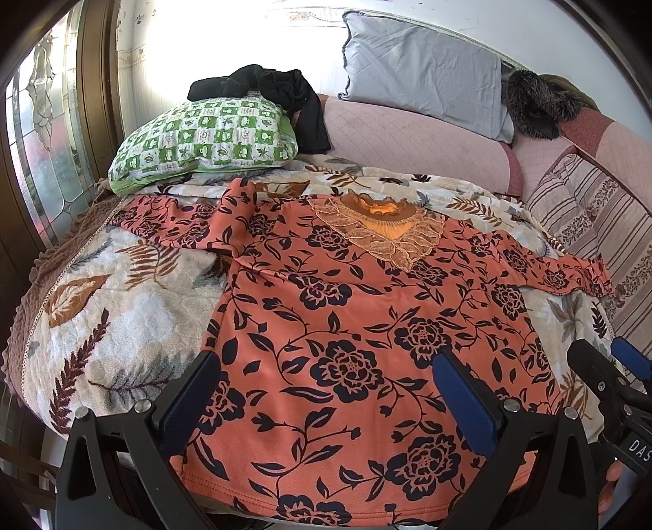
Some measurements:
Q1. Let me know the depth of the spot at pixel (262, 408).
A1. 0.216m

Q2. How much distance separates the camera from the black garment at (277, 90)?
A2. 0.551m

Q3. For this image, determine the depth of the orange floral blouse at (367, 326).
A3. 0.298m

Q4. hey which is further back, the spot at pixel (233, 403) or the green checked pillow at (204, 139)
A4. The green checked pillow at (204, 139)

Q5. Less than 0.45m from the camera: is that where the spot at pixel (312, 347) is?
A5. Yes

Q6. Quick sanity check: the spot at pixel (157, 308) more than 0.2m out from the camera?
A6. Yes

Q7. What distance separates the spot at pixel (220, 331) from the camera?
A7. 0.268m

